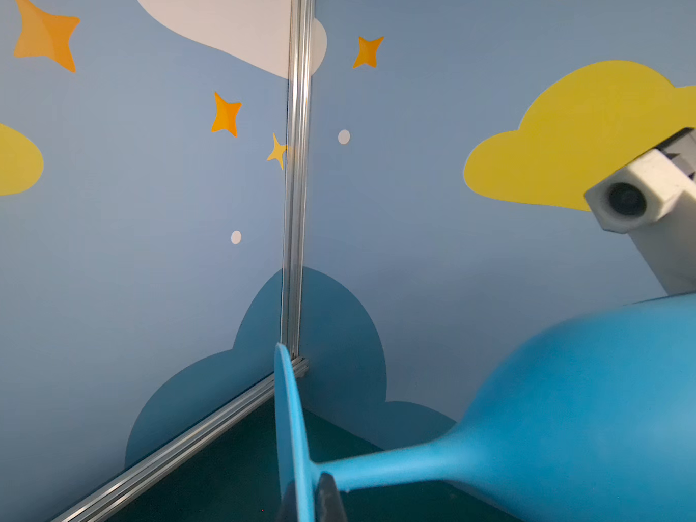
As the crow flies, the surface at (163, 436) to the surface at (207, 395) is 11 centimetres.
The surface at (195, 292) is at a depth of 57 centimetres.
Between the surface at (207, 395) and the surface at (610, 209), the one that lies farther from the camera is the surface at (207, 395).
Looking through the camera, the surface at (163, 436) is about 56 centimetres away.
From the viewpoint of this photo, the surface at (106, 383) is 45 centimetres away.
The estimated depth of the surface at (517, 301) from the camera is 62 centimetres.
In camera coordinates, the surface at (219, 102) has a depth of 56 centimetres.
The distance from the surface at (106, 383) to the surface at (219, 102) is 44 centimetres.
